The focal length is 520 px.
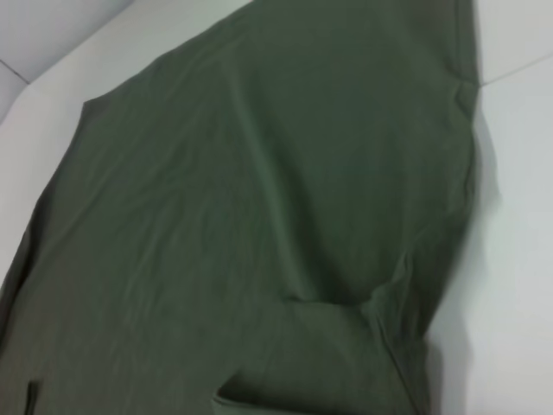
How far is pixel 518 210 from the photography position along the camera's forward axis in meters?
0.246

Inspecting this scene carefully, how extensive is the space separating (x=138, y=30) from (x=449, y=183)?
0.664 meters

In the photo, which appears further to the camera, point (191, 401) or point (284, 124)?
point (284, 124)

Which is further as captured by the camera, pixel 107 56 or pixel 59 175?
pixel 107 56

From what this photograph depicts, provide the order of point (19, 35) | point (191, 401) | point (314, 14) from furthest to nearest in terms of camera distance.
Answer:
point (19, 35) > point (314, 14) > point (191, 401)

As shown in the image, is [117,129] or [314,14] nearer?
[314,14]

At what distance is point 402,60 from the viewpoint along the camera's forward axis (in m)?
0.358

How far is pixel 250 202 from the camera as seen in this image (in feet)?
1.225

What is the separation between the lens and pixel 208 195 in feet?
1.357

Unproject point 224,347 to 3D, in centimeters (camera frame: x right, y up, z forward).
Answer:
(-3.3, -8.0, 30.5)

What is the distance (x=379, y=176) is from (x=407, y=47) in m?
0.112

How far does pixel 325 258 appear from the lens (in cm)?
29.4

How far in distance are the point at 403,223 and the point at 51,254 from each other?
394 mm

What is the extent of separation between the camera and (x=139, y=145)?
553 mm

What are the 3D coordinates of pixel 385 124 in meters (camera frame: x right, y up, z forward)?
(0.066, 0.054, 0.331)

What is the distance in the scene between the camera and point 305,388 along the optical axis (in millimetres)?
251

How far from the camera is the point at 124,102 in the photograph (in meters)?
0.659

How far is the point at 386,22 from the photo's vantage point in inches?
15.68

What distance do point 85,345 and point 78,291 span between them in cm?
6.9

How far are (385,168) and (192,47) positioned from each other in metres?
0.393

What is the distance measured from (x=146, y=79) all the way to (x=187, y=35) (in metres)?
0.076

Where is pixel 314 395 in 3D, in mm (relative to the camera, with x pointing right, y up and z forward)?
(16, -87, 246)

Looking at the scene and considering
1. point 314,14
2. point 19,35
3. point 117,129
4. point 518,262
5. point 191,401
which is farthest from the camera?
point 19,35
